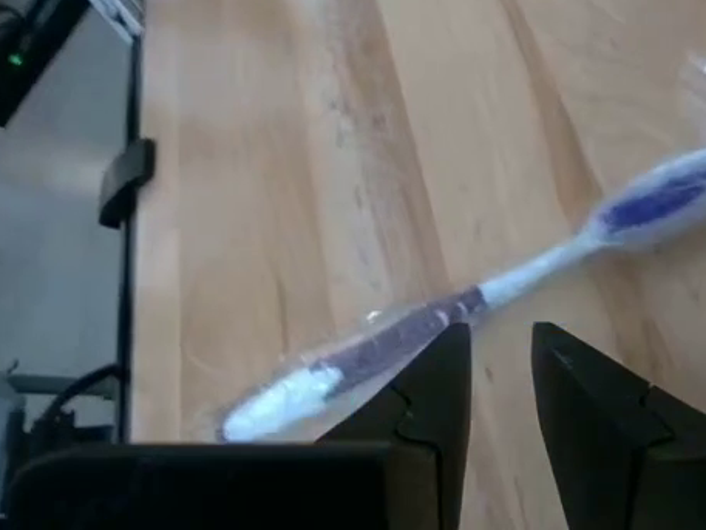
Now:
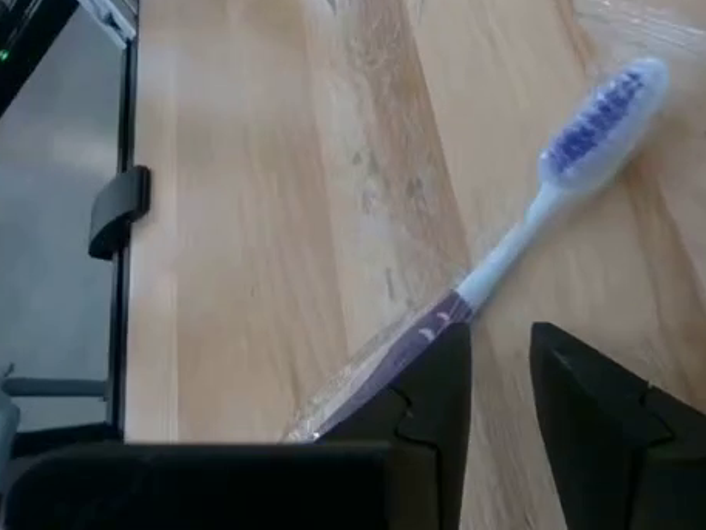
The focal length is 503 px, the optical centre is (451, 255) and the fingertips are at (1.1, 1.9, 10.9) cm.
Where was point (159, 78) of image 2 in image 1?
[163, 70]
